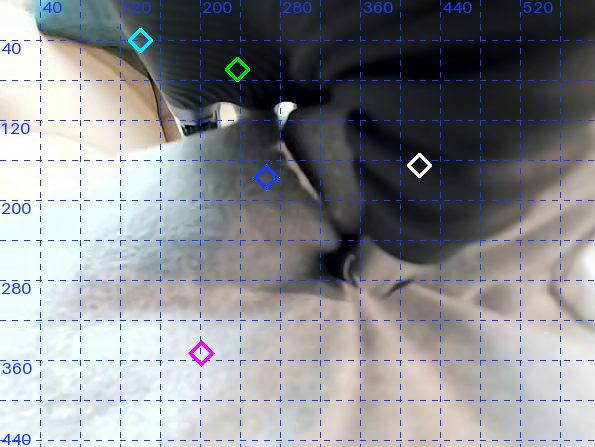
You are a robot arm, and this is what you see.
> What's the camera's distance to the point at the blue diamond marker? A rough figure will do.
0.09 m
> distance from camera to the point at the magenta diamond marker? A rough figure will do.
0.07 m
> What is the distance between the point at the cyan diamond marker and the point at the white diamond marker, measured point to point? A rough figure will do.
0.06 m
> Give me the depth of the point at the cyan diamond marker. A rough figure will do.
0.07 m
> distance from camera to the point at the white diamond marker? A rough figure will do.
0.06 m
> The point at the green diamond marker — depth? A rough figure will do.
0.07 m
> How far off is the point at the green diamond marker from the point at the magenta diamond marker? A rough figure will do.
0.07 m
